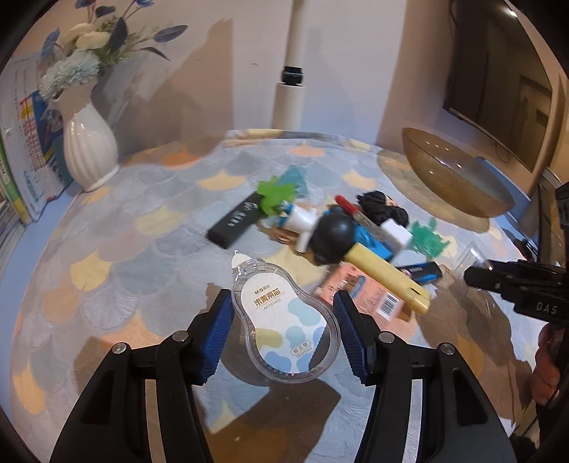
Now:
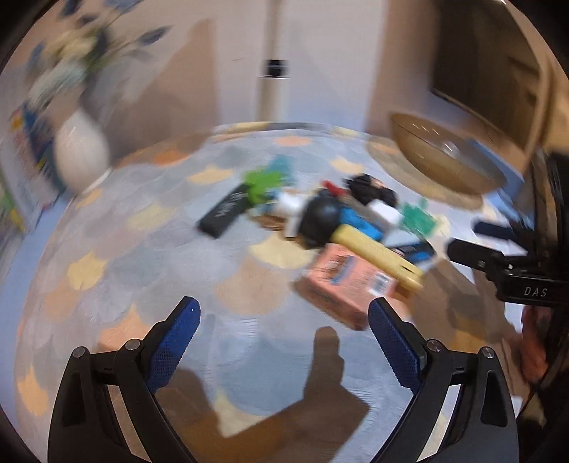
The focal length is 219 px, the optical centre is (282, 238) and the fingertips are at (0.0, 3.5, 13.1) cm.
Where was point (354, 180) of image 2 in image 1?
[364, 196]
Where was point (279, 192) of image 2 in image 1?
[292, 205]
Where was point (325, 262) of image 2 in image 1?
[336, 280]
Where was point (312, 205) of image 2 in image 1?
[324, 221]
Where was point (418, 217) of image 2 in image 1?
[428, 238]
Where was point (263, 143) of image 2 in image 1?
[276, 152]
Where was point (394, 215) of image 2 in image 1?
[404, 235]
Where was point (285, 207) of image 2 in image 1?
[297, 221]
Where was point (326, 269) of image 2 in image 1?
[338, 288]
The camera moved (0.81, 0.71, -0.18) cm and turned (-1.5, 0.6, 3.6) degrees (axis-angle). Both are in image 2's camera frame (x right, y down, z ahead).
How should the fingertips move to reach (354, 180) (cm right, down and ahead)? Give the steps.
In image 1: (364, 196)
Lens distortion: small
Without the rotation = (364, 196) rotated by (1.5, -0.6, -3.6) degrees = (359, 185)
Disparity in x = 359 - 354 = 5 px, too small to triangulate
Estimated depth ~ 22.5 cm
Right of the camera ~ 7.9 cm
Down from the camera ~ -6.3 cm
From the fingertips = (right, down, depth) - fingertips = (7.9, -6.3, 22.5) - (0.0, 3.5, 13.1) = (7.9, -9.8, 9.4) cm
Between the fingers? no
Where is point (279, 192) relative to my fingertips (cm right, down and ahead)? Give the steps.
In image 1: (292, 205)
Lens distortion: small
Without the rotation = (292, 205) rotated by (1.5, -0.6, -3.6) degrees = (287, 199)
Disparity in x = 287 - 279 = 8 px, too small to triangulate
Estimated depth ~ 18.3 cm
Right of the camera = (x - centre x) * depth / focal length = (279 - 282) * 18.3 / 219 = -0.3 cm
Down from the camera = (y - centre y) * depth / focal length = (192 - 238) * 18.3 / 219 = -3.8 cm
From the fingertips = (right, down, depth) - fingertips = (-0.3, -3.8, 18.3) - (0.0, 3.5, 13.1) = (-0.3, -7.3, 5.2) cm
Between the fingers? no
